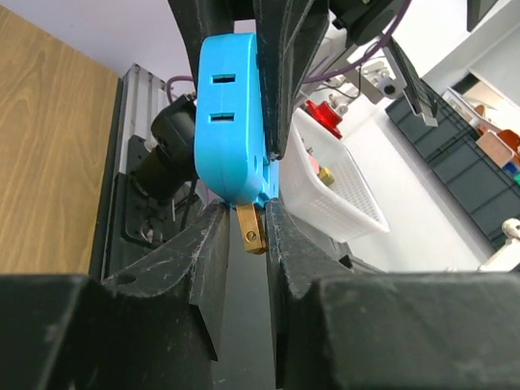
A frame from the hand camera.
Question: distance from fingertips to the pale blue power strip at pixel 234,166?
Answer: 43 millimeters

